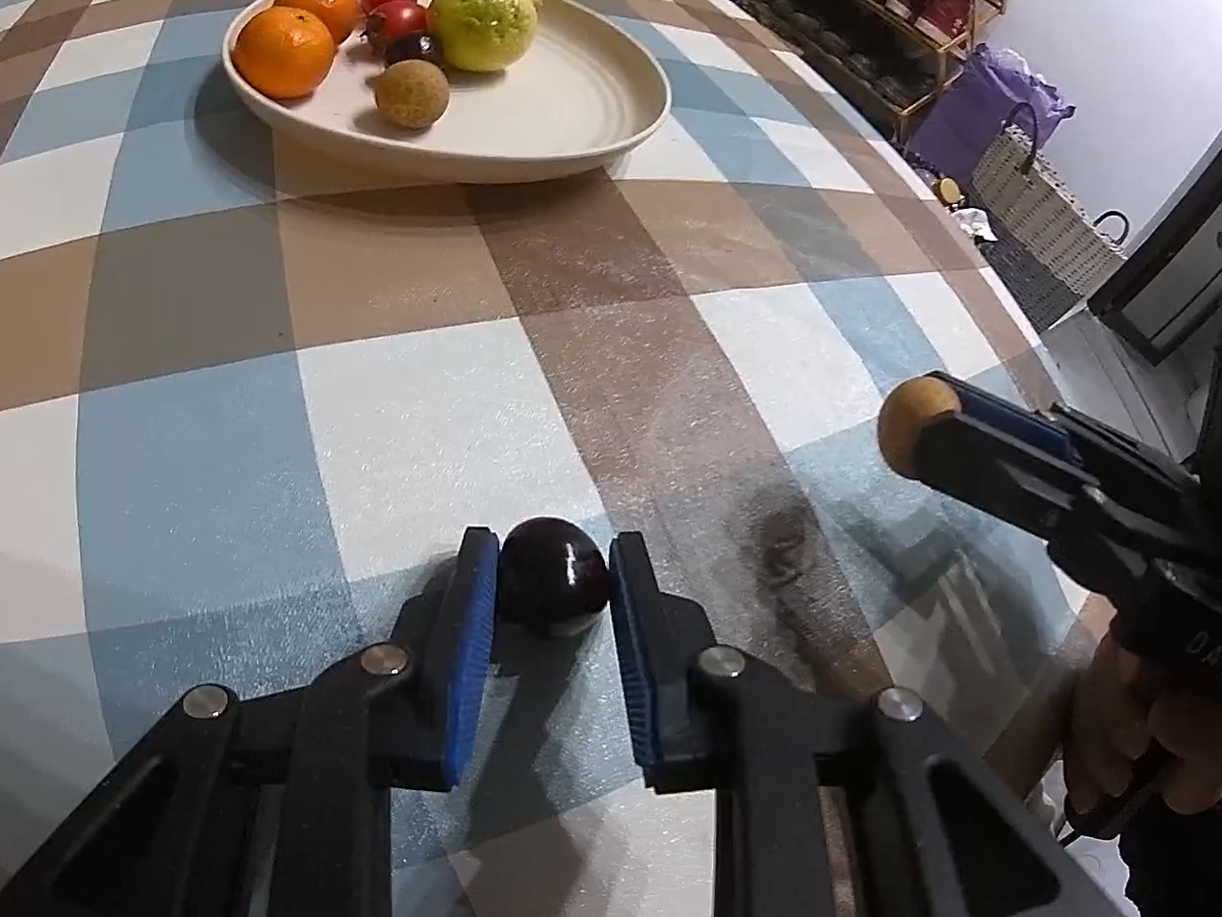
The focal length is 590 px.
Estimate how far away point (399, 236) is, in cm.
18.4
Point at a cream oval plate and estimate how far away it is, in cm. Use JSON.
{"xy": [569, 109], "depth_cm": 25.0}
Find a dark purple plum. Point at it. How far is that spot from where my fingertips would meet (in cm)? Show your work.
Where the fingertips would meet: at (552, 548), depth ≈ 13.1 cm
Dark purple plum: at (554, 574), depth ≈ 11.3 cm
Forward = object depth − fingertip depth = 11.3 − 13.1 = -1.8 cm
Right of the fingertips ≈ 0.0 cm
Down from the fingertips ≈ 0.1 cm
Distance = √(forward² + right² + down²) = √((-1.8)² + 0.0² + 0.1²) = 1.8 cm
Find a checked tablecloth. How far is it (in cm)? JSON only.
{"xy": [184, 386], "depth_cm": 13.5}
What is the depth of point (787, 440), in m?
0.182
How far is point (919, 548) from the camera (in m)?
0.173
